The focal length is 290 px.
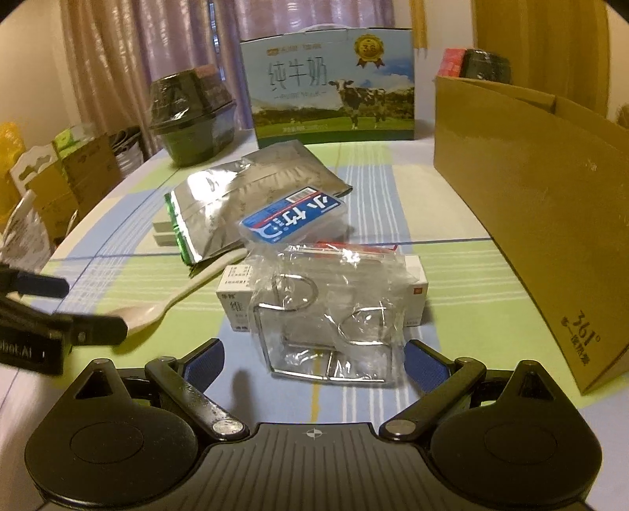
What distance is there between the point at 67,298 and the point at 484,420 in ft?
1.200

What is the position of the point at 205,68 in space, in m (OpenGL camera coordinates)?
(-0.193, 0.364, -0.410)

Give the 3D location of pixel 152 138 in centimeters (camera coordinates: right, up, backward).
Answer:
(-86.2, 71.5, -129.0)

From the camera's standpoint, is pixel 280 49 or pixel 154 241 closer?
pixel 154 241

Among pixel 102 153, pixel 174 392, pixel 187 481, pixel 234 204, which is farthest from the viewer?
pixel 102 153

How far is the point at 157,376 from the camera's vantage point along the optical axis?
76 mm

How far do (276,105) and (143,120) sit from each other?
1284 millimetres

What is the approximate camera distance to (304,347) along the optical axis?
156 millimetres

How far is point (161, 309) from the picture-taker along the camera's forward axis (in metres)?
0.215

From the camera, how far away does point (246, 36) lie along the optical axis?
1.018 m

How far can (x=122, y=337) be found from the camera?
153 mm

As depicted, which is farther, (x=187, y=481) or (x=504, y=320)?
(x=504, y=320)

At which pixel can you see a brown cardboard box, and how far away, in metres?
(531, 220), 0.170 metres

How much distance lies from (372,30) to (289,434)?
493 millimetres

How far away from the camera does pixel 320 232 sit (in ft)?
0.797

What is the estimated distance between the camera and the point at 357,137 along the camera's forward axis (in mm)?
457

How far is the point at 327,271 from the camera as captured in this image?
5.76 inches

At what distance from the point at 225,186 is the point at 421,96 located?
90.2cm
